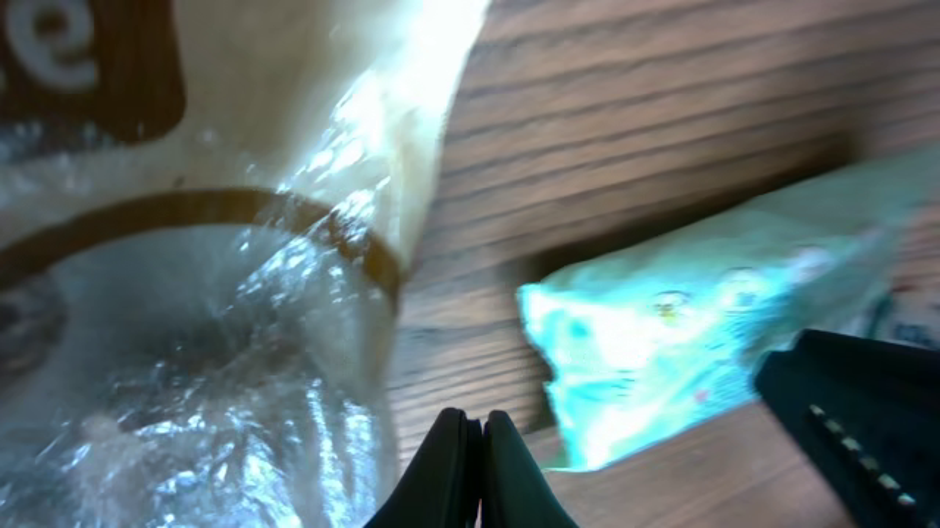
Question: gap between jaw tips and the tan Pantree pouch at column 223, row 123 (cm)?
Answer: Approx. 6.9 cm

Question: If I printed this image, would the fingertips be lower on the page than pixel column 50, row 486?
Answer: No

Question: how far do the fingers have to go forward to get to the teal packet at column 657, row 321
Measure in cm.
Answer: Approx. 1.9 cm

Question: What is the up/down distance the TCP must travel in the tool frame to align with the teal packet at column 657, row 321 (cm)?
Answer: 1.4 cm up

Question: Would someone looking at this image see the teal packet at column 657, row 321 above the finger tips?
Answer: Yes

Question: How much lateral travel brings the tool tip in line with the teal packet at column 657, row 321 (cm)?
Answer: 4.2 cm right

